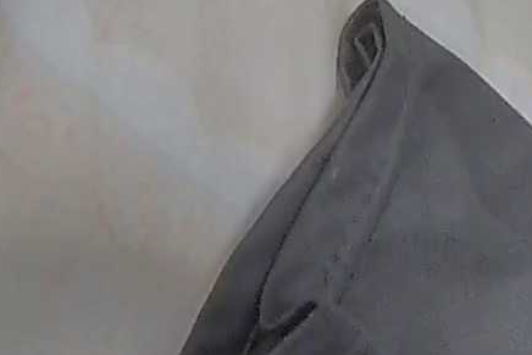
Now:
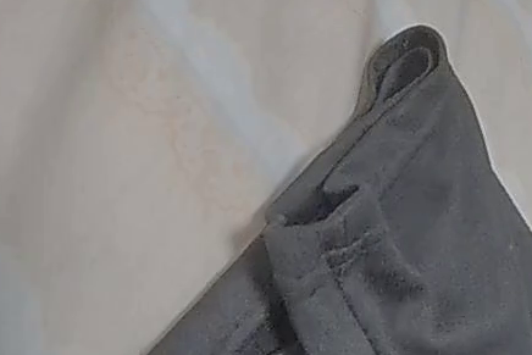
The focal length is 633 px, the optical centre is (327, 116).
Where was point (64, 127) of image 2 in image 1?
out of view
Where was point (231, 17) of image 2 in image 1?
[151, 32]
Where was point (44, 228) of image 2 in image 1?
out of view
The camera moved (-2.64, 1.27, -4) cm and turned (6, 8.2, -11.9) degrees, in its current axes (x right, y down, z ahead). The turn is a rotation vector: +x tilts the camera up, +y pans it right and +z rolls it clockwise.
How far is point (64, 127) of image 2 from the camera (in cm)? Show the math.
Same point in image 1: out of view, so can't triangulate
Estimated depth ≈ 12.6 cm
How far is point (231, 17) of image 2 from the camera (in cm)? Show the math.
Same point in image 1: (151, 32)
Lens distortion: small
Corrected for the turn = (151, 32) rotated by (-6, -8.2, 11.9) degrees = (67, 51)
Disparity in x = 67 − 231 = -164 px
Pixels from centre = 67 − 327 = -260 px
Depth = (focal length × move right − pixels from centre × move ahead) ÷ disparity = (633 × (-2.64) − (-260) × (-4)) ÷ (-164) = (-1671.12 − 1040) ÷ (-164) = -2711.12 ÷ (-164) = 16.5 cm
